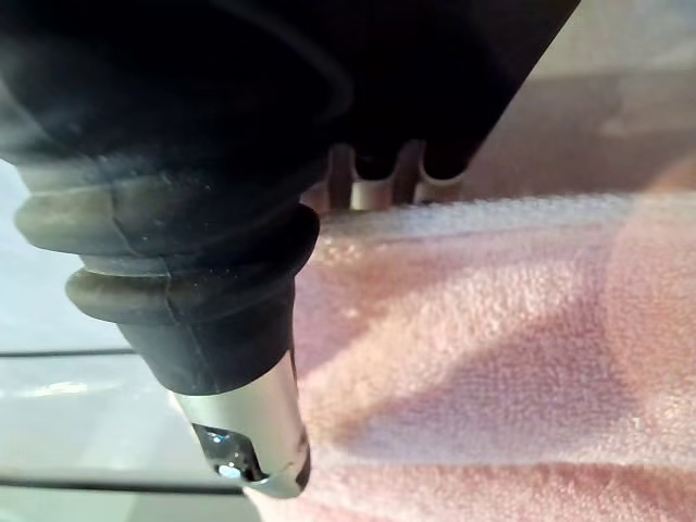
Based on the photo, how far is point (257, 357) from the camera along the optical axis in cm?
6.7

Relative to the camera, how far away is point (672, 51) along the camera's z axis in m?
0.104

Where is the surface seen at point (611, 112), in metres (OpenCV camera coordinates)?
(0.096, -0.057, 0.115)

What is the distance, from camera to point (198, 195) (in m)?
0.051

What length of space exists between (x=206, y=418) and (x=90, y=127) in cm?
5.9

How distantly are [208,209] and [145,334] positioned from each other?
0.086 ft

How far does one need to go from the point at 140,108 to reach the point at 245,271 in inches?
1.08

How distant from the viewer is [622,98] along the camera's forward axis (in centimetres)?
11.3

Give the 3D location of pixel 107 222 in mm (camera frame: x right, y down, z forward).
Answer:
(-34, -8, 49)

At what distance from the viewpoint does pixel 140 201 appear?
49 mm

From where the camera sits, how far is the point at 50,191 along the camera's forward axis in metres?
0.048

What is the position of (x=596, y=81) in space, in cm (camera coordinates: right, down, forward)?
(8.8, -6.6, 11.1)

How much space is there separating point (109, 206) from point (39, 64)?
18 mm

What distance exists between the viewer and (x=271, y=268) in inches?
2.32

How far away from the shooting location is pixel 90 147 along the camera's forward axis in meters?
0.043

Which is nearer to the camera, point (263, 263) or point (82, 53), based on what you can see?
point (82, 53)

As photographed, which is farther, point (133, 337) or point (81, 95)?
point (133, 337)

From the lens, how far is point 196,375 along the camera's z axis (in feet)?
0.213
